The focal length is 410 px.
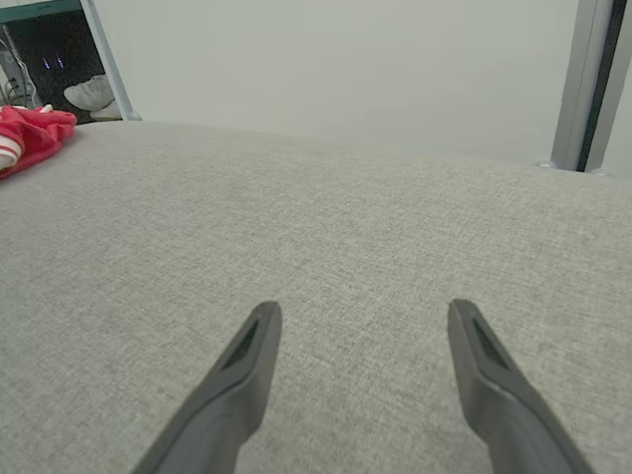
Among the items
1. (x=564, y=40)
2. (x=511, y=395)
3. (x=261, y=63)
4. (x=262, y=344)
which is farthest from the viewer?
(x=261, y=63)

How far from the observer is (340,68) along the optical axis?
2.137 feet

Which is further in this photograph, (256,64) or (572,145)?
(256,64)

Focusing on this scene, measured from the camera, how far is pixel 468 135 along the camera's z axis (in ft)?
1.935

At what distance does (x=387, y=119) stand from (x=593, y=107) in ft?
0.919

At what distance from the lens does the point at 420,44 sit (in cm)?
57.1

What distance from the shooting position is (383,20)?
1.914ft

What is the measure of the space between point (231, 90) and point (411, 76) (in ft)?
1.153

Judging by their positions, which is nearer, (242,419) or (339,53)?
(242,419)

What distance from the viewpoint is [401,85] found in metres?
0.610

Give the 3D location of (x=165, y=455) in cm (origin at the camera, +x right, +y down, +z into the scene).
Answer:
(-2.4, 3.5, 6.6)

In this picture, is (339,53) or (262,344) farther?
(339,53)

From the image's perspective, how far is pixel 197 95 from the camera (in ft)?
2.782

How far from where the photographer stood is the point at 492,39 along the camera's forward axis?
52.0 cm

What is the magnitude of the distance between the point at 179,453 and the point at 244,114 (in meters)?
0.789

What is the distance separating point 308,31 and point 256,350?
2.139ft

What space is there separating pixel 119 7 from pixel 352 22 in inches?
19.30

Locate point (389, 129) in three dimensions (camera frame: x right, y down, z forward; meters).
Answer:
(0.115, -0.167, 0.654)

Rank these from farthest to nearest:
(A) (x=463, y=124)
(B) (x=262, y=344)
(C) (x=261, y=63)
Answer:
(C) (x=261, y=63) > (A) (x=463, y=124) > (B) (x=262, y=344)

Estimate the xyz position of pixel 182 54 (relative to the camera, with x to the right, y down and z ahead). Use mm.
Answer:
(-242, -333, 819)

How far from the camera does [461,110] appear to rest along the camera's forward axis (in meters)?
0.579

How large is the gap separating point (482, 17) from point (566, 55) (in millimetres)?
111

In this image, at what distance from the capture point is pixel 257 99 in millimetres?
770
